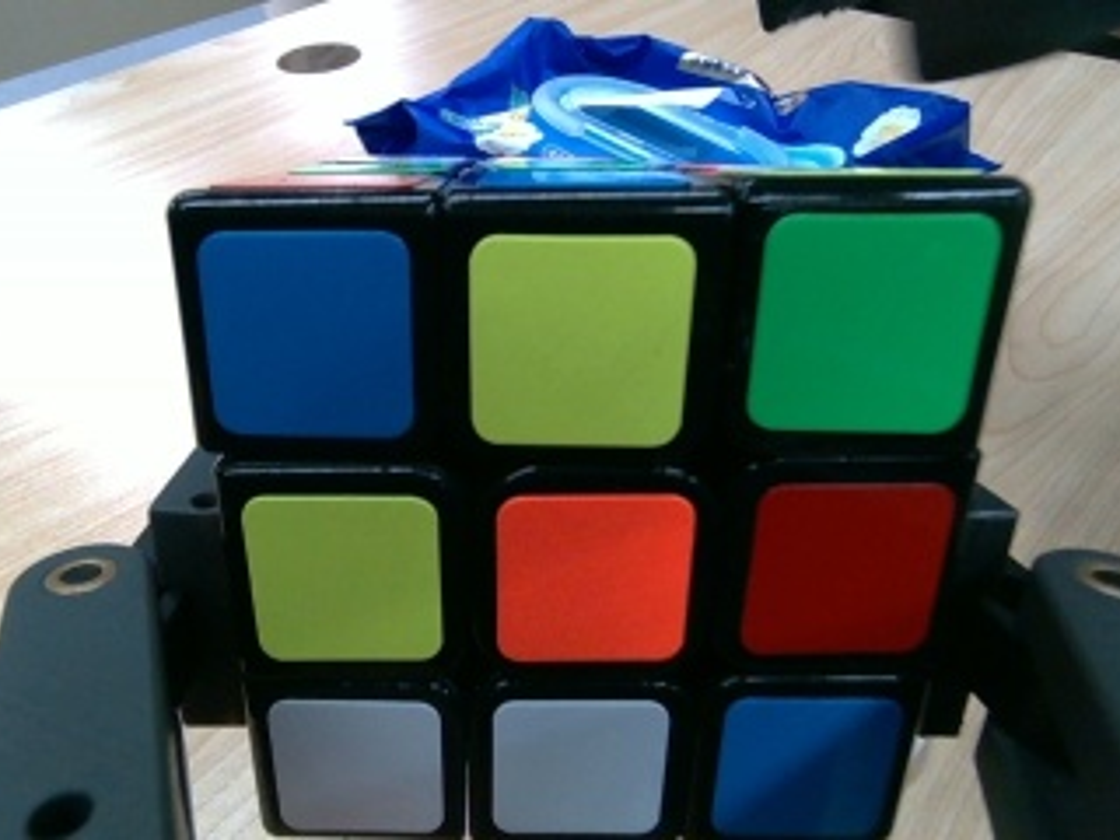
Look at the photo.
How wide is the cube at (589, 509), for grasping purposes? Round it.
2 cm

